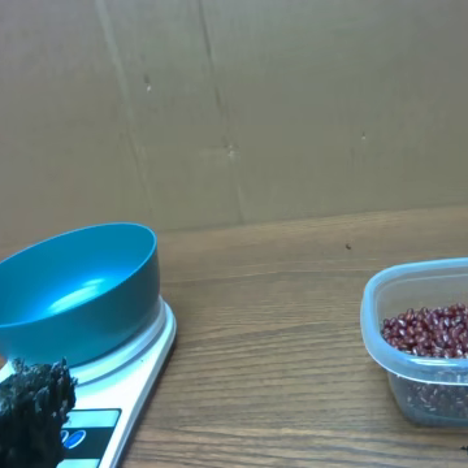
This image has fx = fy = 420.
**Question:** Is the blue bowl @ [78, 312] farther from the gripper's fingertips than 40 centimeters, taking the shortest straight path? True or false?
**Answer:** False

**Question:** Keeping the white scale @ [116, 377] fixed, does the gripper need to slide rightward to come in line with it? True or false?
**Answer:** False

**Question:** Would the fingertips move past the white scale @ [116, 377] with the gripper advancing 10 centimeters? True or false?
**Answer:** False

